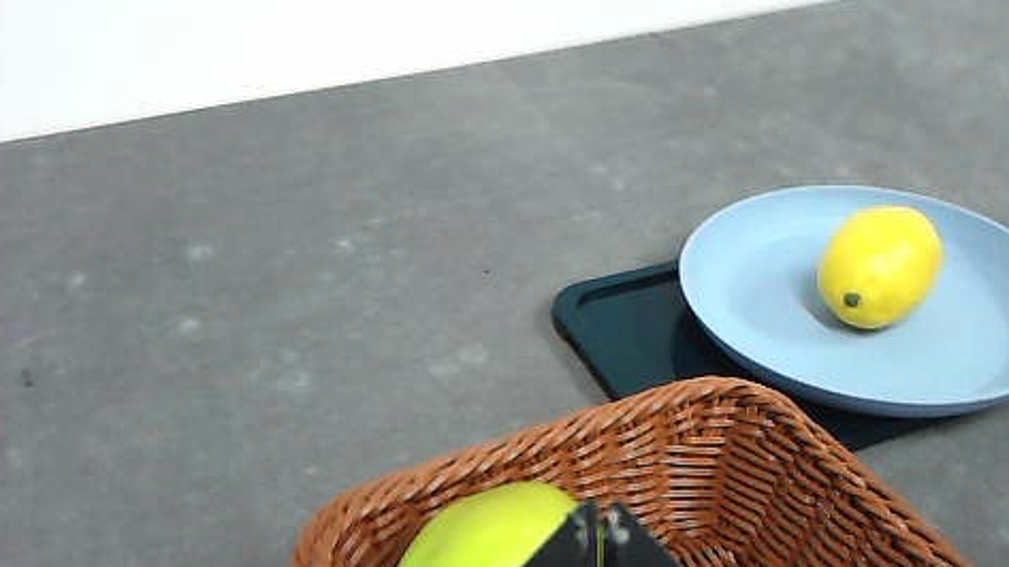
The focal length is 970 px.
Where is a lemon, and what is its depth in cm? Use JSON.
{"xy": [879, 263], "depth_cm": 48.0}
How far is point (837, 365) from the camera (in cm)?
48.8
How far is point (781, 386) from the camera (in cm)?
46.4
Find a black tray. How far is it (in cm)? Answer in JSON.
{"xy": [630, 322], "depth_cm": 51.7}
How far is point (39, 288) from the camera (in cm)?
54.0
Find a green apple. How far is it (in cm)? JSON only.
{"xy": [478, 542], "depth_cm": 29.4}
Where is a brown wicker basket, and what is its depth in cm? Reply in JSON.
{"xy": [758, 499], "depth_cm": 37.8}
